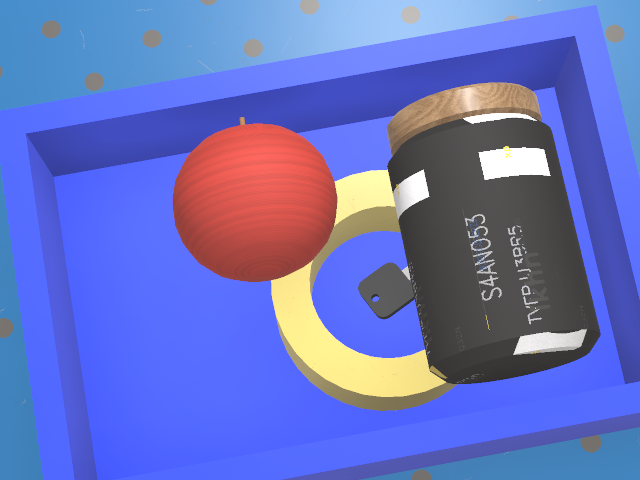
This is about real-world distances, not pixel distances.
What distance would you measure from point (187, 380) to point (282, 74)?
6.48 inches

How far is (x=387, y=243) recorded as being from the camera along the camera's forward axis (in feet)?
2.53

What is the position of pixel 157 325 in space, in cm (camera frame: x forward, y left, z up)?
(76.2, 8.4, -4.4)

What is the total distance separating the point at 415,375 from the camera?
2.313ft

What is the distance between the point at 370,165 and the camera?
0.78 m

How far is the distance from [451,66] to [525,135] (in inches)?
3.48

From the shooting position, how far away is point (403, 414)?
749mm

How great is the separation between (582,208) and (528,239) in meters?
0.14

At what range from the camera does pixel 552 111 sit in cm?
78.8

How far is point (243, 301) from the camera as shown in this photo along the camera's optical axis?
76.4 centimetres

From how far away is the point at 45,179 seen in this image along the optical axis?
751mm

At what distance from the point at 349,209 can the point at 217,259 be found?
0.287 feet

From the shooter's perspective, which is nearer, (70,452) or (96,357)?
(70,452)

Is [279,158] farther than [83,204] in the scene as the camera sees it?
No

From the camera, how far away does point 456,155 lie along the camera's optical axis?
2.134 ft

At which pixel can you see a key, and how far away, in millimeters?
[387,289], 715 millimeters

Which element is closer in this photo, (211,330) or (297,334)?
(297,334)

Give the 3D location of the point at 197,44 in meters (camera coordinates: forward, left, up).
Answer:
(0.803, 0.067, 0.107)
